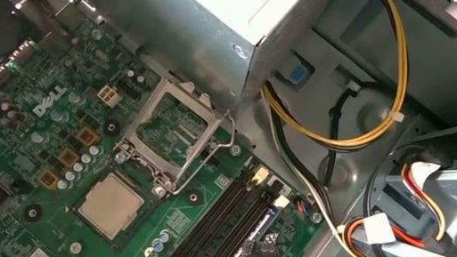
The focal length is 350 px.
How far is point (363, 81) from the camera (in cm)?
27.5
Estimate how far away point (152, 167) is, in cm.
23.7
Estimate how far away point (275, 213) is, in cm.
22.5
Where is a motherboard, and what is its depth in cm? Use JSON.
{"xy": [36, 193], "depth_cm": 23.4}
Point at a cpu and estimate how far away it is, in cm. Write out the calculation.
Pixel: (112, 204)
Endpoints: (92, 225), (130, 186)
Size in pixels = sqrt((130 - 92)**2 + (225 - 186)**2) = 54 px
Real size ~ 3.4 cm
Depth = focal length * real size / size in pixels = 350 * 3.4 / 54 = 22.0 cm
